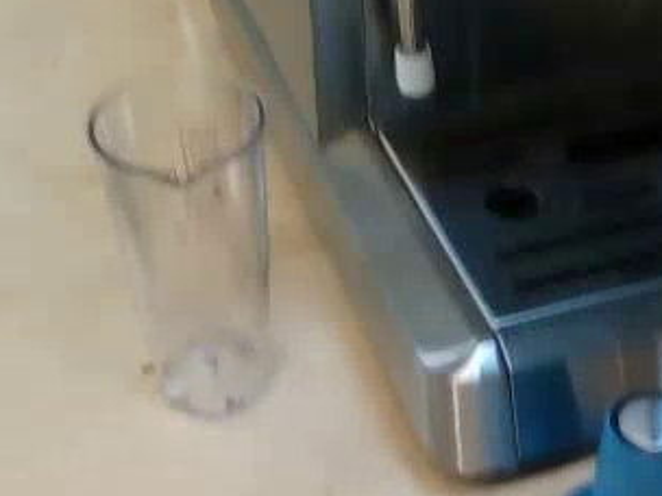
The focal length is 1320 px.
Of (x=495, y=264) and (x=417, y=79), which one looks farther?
(x=417, y=79)

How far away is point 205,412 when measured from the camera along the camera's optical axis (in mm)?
449

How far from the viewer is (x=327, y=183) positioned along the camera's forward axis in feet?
1.527

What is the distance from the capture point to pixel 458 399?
394 millimetres

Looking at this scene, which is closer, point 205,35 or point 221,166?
point 221,166

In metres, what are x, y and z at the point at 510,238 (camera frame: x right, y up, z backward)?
(0.058, 0.003, -0.428)

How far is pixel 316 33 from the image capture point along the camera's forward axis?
453mm

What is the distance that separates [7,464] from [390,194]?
0.158m

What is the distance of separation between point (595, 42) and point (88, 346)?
0.216m

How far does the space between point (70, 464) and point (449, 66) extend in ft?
0.629

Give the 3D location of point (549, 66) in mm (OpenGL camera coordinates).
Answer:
(80, 67, -488)

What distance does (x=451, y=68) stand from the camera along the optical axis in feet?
1.556

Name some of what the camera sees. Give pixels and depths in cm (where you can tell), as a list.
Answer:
- table [5,75]: 61.7 cm
- espresso machine [658,183]: 44.7 cm
- measuring glass [184,259]

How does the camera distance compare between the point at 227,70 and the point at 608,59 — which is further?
the point at 227,70

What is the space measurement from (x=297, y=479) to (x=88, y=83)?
0.835 ft

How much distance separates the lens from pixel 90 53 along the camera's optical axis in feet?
2.055

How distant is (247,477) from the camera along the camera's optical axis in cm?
43.0

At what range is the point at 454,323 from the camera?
40.2 centimetres
